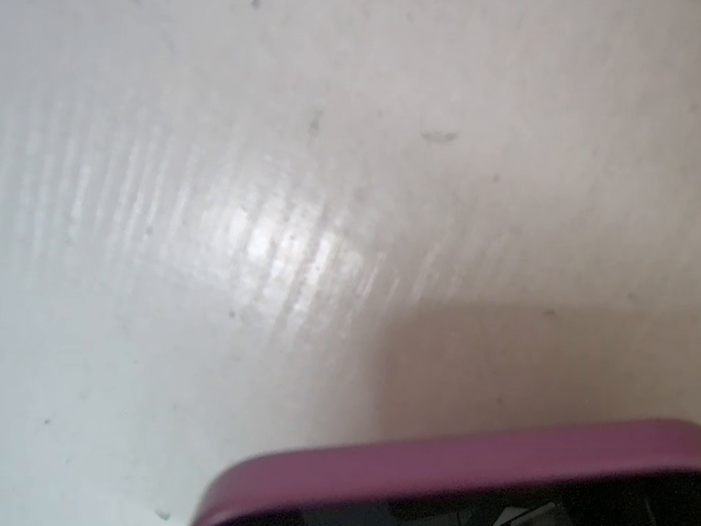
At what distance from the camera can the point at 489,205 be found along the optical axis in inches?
2.71

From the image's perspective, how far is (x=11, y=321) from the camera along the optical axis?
0.313 ft

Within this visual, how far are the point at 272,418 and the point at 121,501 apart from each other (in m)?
0.037

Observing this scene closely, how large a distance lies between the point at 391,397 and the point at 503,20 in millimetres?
57

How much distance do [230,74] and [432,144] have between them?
2.9cm

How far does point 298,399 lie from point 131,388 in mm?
29

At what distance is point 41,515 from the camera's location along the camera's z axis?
0.109m

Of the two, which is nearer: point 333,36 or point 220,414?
point 333,36

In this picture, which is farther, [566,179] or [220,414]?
[220,414]

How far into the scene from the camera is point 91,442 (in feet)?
0.329

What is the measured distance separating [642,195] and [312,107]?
0.161 ft

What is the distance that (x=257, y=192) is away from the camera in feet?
0.255

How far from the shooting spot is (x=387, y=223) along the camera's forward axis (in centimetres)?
7.4

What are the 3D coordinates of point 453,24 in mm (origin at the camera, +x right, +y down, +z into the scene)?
(14, -29, 64)

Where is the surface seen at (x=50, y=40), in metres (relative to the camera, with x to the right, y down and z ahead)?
(-0.038, -0.027, 0.079)

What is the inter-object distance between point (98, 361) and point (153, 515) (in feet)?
0.106

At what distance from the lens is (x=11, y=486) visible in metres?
0.108

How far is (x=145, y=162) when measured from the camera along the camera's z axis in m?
0.081

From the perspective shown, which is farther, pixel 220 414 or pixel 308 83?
pixel 220 414

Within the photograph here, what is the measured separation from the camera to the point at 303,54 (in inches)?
2.76

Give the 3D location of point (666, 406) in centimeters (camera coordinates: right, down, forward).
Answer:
(5.5, 2.3, 7.0)
